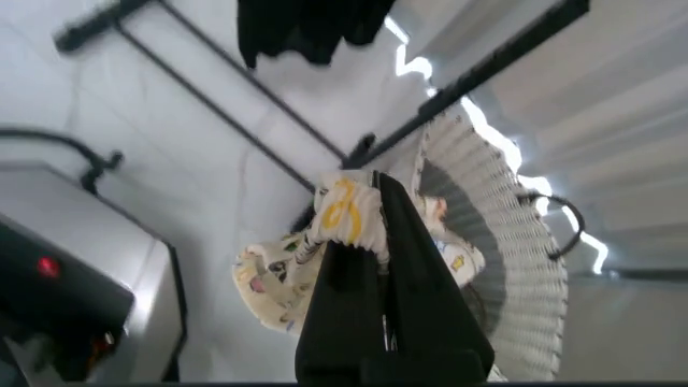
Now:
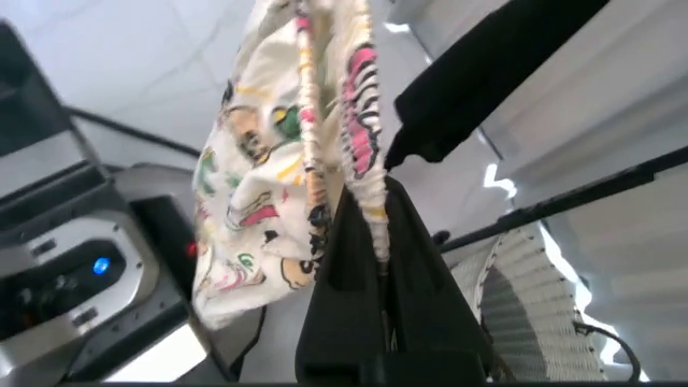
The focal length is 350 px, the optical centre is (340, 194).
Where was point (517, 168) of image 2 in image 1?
[427, 43]
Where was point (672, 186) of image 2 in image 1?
[582, 21]
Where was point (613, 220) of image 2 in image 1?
[530, 74]
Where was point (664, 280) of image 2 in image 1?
[583, 120]
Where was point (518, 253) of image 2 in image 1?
[448, 140]
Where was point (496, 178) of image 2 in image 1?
[406, 61]
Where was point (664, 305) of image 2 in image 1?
[585, 145]
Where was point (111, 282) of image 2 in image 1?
out of view
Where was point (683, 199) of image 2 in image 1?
[593, 32]
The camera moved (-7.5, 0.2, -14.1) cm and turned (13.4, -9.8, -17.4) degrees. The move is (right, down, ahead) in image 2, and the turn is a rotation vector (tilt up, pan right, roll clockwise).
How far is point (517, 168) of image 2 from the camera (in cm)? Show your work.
In image 1: (427, 43)
Lens distortion: small
Corrected for the turn = (427, 43) rotated by (-13.4, 9.8, 17.4) degrees = (516, 166)
Parallax in y = 166 − 168 = -2 px, too small to triangulate
Estimated depth ≈ 133.6 cm
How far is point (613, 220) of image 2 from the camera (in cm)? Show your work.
In image 1: (530, 74)
Lens distortion: small
Corrected for the turn = (530, 74) rotated by (-13.4, 9.8, 17.4) degrees = (625, 226)
Parallax in x = 625 − 613 = 12 px
Pixels from centre = 625 − 340 = 285 px
Depth = (focal length × move right − pixels from centre × move ahead) / parallax = (350 × (-7.5) − 285 × (-14.1)) / 12 = (-2625 − (-4018.5)) / 12 = 1393.5 / 12 = 116.1 cm
